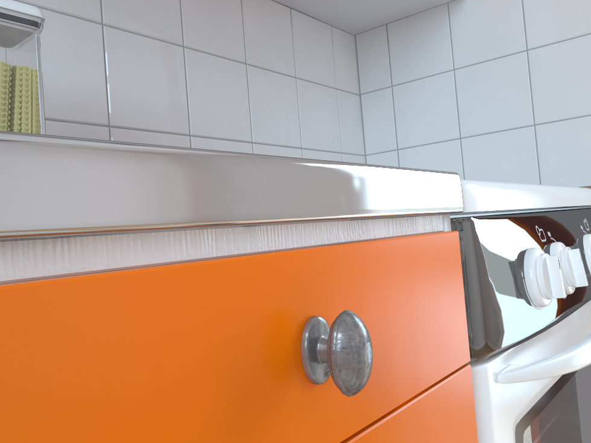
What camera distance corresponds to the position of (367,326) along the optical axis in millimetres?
312

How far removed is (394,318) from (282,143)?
103 cm

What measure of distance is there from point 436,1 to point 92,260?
1.46 m

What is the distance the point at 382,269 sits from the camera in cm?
33

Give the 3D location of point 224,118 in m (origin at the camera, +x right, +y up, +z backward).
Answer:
(-0.16, 0.23, -1.17)

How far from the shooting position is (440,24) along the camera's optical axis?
1.46 m

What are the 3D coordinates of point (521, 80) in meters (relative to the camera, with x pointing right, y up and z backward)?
(0.56, 0.35, -1.34)

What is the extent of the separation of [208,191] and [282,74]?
118cm

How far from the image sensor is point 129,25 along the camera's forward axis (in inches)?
39.2

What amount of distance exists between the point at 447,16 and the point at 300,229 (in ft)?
4.44

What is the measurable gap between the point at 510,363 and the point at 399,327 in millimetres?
214

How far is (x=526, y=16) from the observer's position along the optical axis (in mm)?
1328

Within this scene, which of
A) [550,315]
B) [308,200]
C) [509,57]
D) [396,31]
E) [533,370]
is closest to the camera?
[308,200]

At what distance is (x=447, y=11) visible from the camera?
57.2 inches

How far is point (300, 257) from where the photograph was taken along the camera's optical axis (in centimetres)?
27

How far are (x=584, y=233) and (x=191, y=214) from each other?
69 centimetres

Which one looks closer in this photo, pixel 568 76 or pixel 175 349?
pixel 175 349

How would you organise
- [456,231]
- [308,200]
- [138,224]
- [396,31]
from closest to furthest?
1. [138,224]
2. [308,200]
3. [456,231]
4. [396,31]

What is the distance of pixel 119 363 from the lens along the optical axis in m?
0.19

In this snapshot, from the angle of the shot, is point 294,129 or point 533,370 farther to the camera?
point 294,129

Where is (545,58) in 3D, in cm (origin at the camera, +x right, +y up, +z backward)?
(60, 39, -130)

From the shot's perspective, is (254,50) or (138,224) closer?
(138,224)

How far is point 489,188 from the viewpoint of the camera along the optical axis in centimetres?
50
